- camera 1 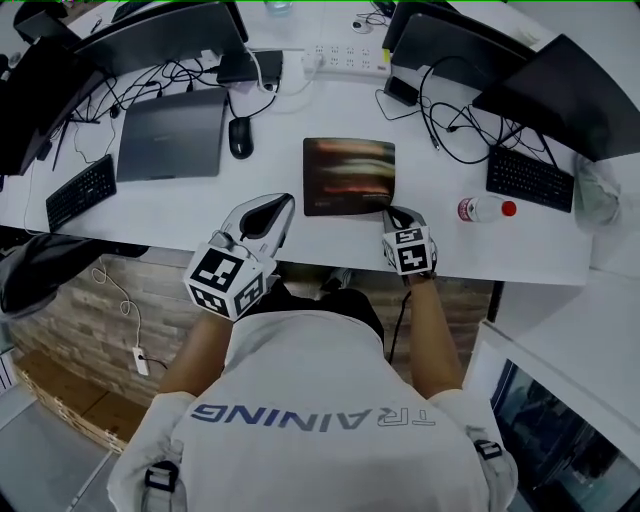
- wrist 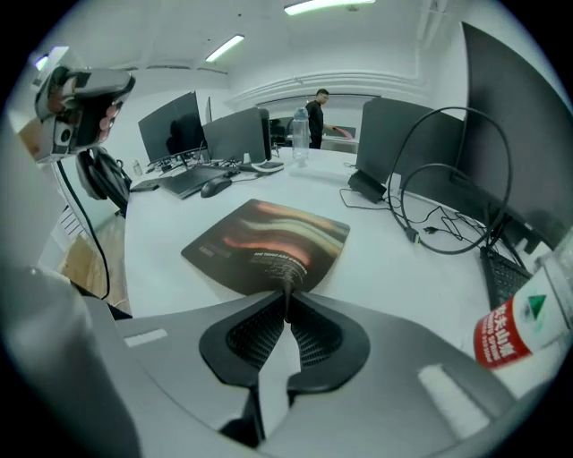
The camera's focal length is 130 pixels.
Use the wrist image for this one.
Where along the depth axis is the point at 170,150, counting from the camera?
67.5 centimetres
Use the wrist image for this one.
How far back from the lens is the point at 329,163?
60.0 centimetres
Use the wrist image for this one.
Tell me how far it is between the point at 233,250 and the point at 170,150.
103.7 centimetres
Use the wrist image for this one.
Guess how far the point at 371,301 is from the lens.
13.0 centimetres
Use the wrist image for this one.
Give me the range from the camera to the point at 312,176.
42.4 centimetres
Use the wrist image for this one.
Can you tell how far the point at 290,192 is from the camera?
34.6 centimetres
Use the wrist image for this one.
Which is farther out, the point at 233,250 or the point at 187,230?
the point at 187,230
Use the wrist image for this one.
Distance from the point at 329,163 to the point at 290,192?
38.4 centimetres
